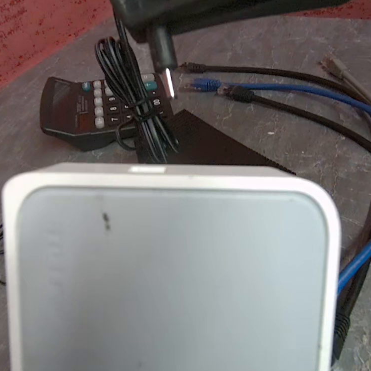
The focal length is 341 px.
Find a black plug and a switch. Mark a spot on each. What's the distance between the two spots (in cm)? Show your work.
Black plug: pixel (164, 57), depth ≈ 11.2 cm
Switch: pixel (171, 300), depth ≈ 7.1 cm
Gap across the image ≈ 6.2 cm
Depth gap = 11.2 - 7.1 = 4.1 cm
Distance = √(gap across the image² + depth gap²) = √(6.2² + 4.1²) = 7.4 cm
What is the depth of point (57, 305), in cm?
7.3
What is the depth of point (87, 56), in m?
0.57
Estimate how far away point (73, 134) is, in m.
0.36
